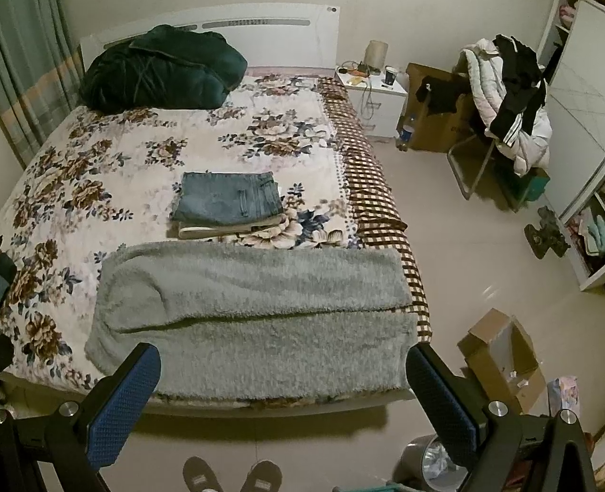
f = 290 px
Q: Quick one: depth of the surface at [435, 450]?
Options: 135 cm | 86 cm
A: 86 cm
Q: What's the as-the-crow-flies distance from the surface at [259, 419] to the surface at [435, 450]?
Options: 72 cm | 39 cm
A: 72 cm
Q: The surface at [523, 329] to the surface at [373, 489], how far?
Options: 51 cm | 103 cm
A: 103 cm
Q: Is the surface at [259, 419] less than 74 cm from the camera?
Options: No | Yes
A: No
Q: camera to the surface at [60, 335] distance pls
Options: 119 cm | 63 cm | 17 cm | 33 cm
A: 63 cm
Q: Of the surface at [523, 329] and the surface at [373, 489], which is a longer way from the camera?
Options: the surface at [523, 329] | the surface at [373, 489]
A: the surface at [523, 329]
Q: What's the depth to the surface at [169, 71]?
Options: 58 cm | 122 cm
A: 122 cm
